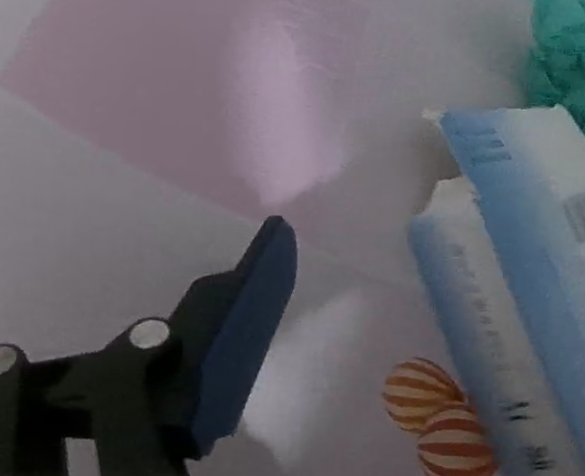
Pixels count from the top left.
Seen from the camera, which is farther off, pixel 192,432 or pixel 7,147?
Answer: The farther one is pixel 7,147.
nearer the camera? pixel 542,104 or pixel 209,187
Answer: Pixel 209,187 is closest.
If I'm looking through this camera, how far away is pixel 424,295?
Answer: Depth: 15.8 cm.
In terms of distance from the camera, does pixel 258,363 exceed pixel 543,473? Return a boolean.
Answer: False
